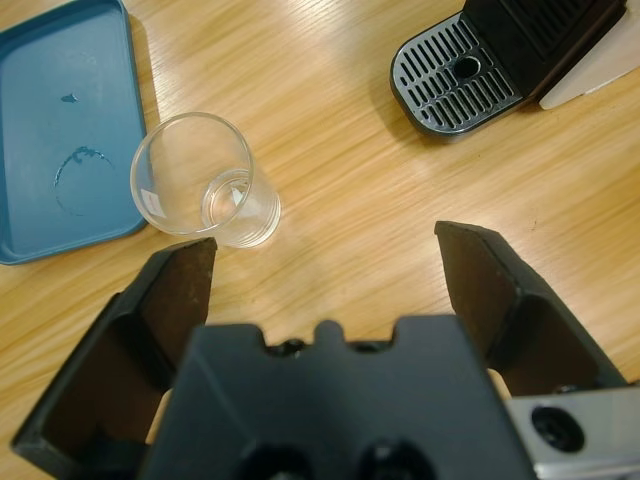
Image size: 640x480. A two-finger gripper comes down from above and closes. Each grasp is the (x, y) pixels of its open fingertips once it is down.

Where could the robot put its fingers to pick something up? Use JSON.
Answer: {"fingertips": [[166, 239], [248, 129]]}

